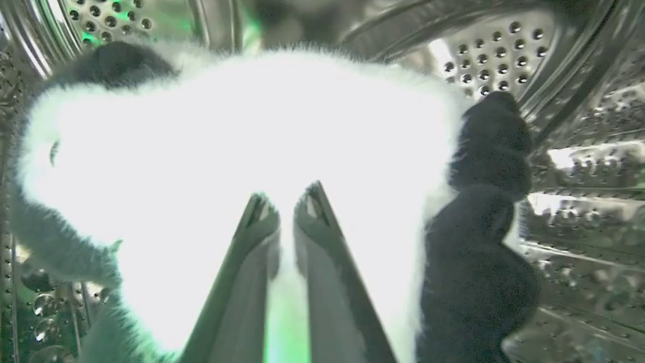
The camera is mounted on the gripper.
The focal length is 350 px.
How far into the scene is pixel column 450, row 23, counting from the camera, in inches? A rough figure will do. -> 12 in
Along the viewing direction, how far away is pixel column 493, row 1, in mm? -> 296 mm
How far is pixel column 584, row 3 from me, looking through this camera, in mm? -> 285 mm
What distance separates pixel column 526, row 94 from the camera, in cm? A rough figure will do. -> 33 cm
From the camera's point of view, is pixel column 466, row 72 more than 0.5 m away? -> no
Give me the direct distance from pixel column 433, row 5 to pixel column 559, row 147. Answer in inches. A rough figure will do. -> 6 in
